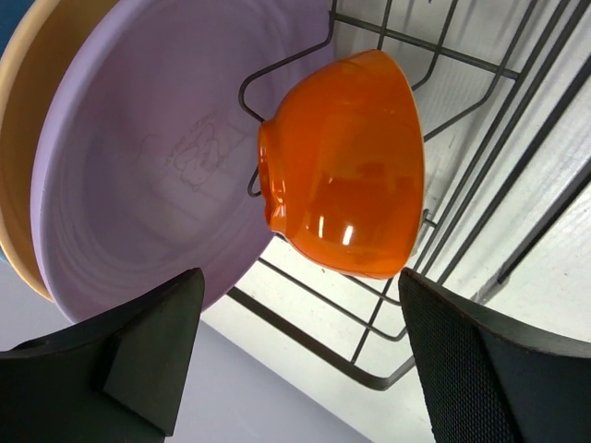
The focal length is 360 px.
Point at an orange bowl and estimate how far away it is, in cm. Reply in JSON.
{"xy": [346, 166], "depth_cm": 15.1}
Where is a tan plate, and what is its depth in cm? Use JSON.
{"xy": [26, 121], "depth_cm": 10.9}
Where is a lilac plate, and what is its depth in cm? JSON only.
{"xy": [148, 157], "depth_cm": 15.9}
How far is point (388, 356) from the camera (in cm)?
45.4
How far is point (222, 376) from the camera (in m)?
0.840
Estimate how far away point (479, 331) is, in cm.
8.2
